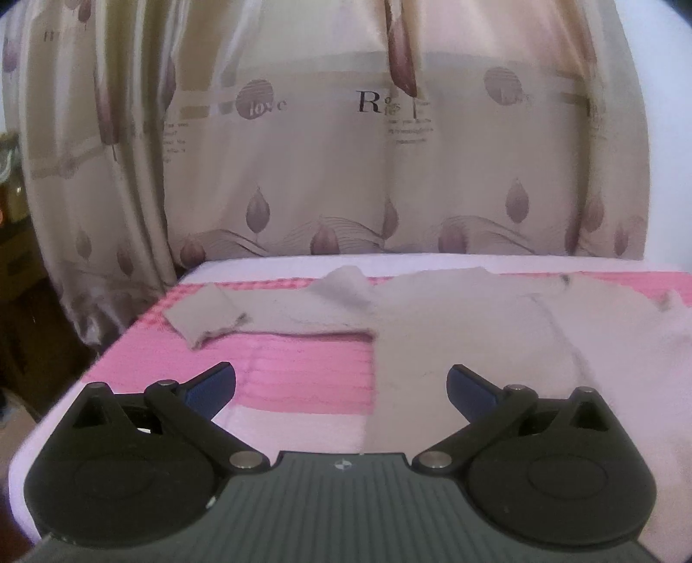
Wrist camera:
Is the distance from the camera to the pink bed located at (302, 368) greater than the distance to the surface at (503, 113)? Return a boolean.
False

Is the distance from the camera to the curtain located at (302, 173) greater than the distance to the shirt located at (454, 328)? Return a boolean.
True

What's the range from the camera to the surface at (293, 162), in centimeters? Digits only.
56.7

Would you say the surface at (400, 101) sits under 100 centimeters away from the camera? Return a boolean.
True

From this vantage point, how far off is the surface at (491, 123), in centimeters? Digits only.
48.4

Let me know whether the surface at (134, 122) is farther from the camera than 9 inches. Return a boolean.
True

